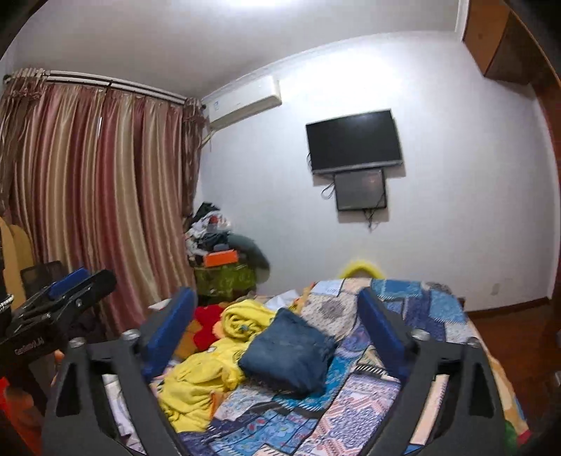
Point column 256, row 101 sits 1.743 meters from the camera.
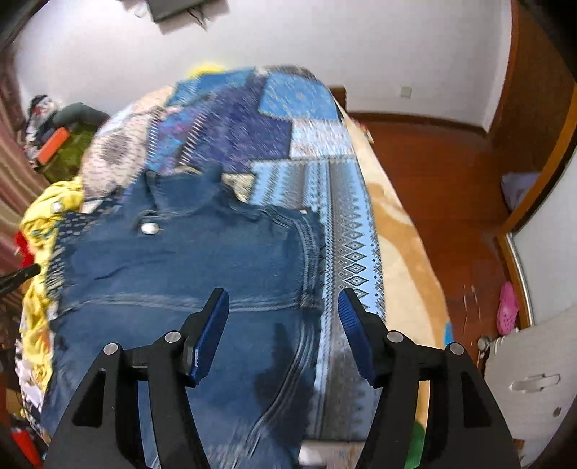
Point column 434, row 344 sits 0.178 meters from the camera.
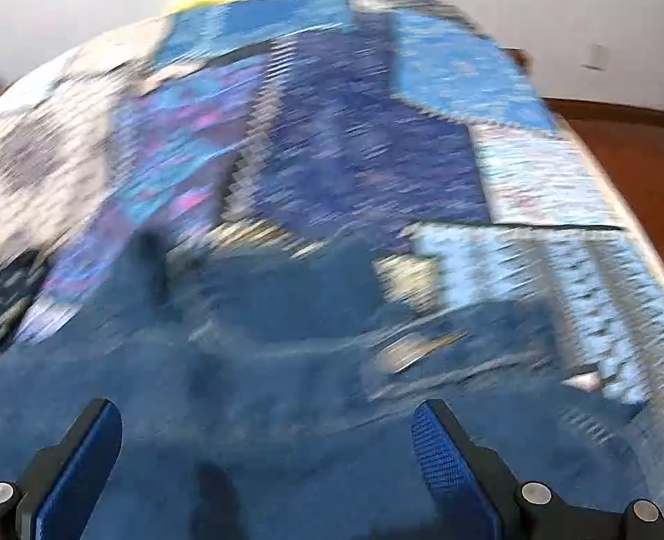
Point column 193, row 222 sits 0.332 meters from the camera.
